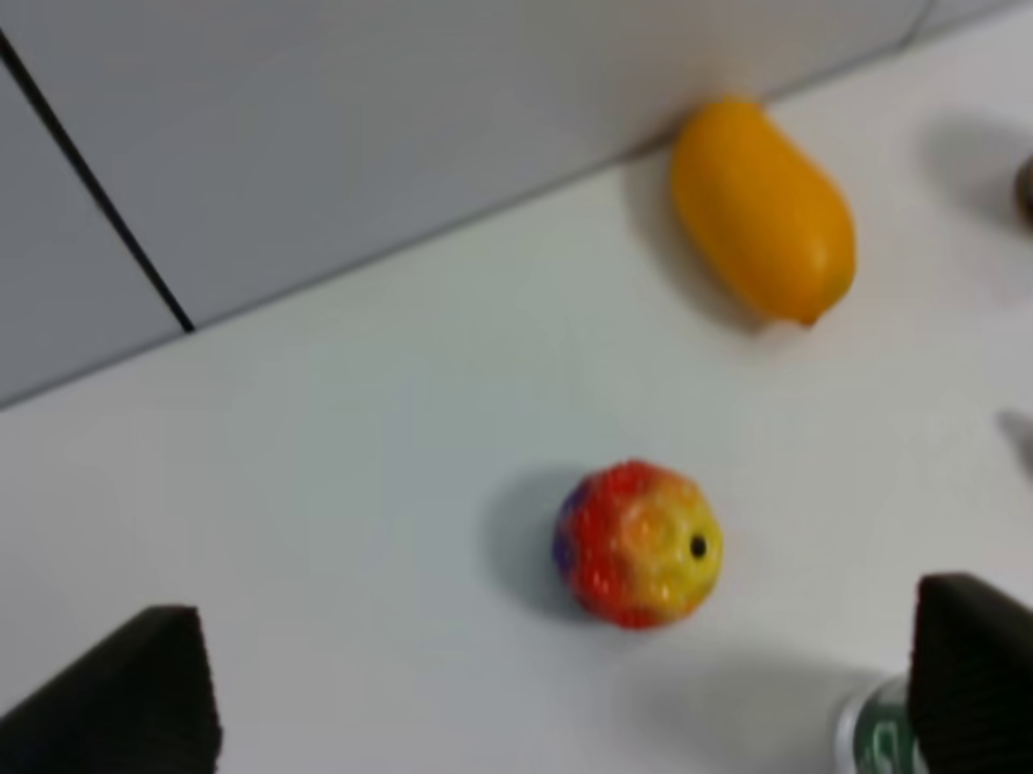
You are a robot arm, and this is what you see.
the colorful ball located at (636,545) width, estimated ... 6.5 cm
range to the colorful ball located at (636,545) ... 36.9 cm
